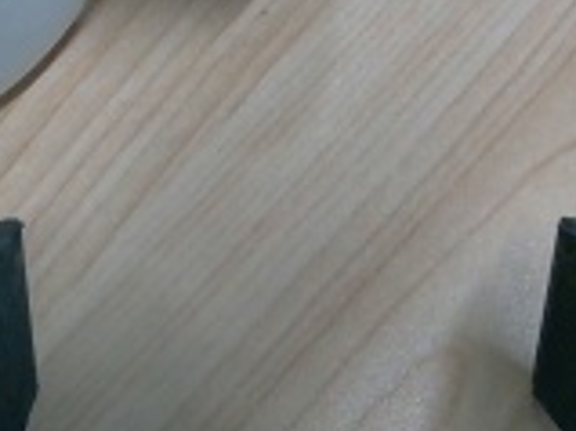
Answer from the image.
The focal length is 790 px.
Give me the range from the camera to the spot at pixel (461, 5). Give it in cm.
Approximately 14.2 centimetres

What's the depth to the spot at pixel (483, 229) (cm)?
Approximately 11.9 centimetres

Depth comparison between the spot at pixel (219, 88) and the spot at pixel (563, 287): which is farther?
The spot at pixel (219, 88)

